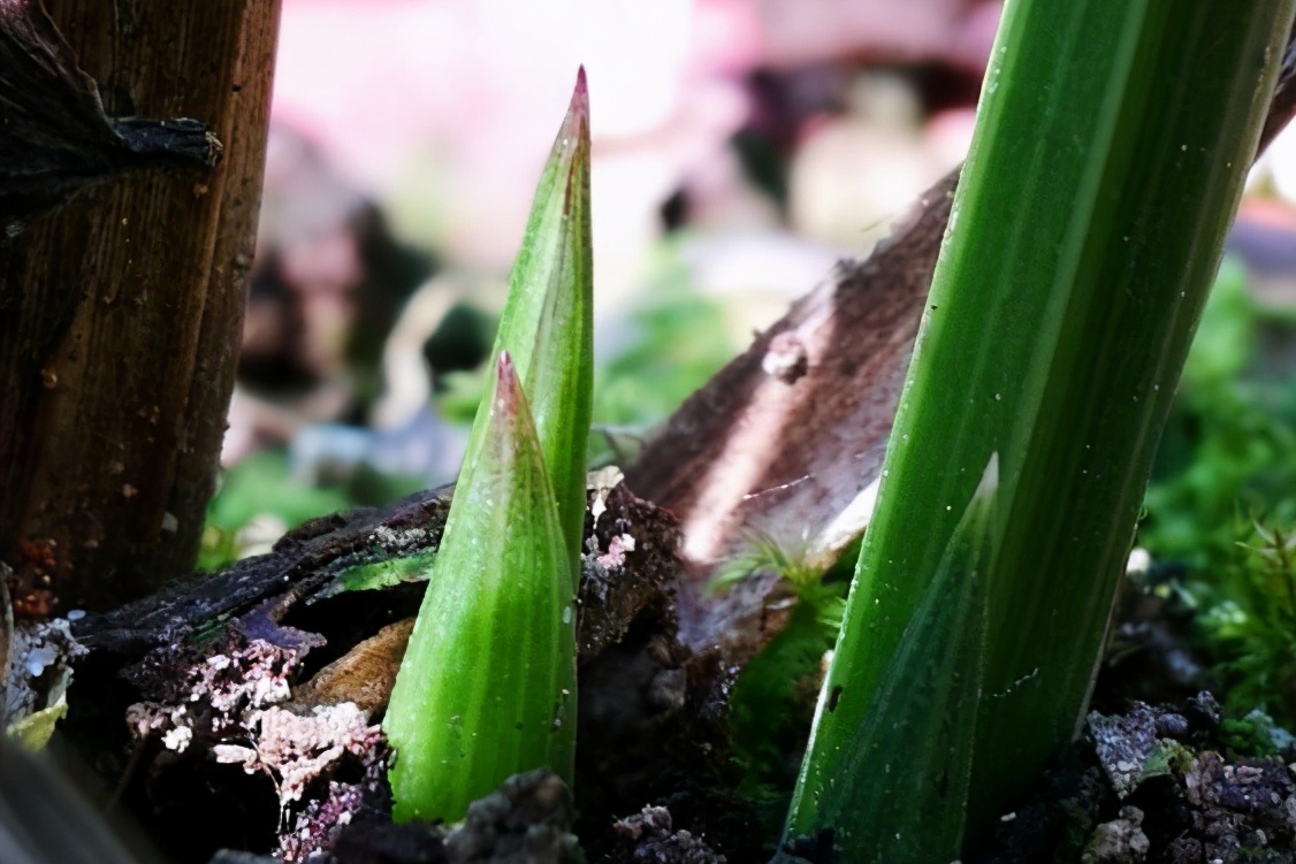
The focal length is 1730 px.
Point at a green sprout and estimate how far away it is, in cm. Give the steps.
Pixel: (513, 530)
Edge pixels: (454, 819), (584, 83)
Span in the image = sqrt((584 - 454)**2 + (819 - 83)**2) = 747 px
Physical span ~ 3.9 cm
Distance from the camera = focal length * physical span / span in the image = 1730 * 3.9 / 747 = 9.0 cm
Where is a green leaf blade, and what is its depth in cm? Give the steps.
Pixel: (554, 316)
Edge pixels: (572, 560), (580, 69)
Span in the image = sqrt((580 - 572)**2 + (560 - 69)**2) = 491 px
Physical span ~ 2.6 cm
Distance from the camera = focal length * physical span / span in the image = 1730 * 2.6 / 491 = 9.2 cm
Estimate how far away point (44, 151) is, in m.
0.10
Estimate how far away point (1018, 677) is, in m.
0.10
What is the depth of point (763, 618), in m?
0.12
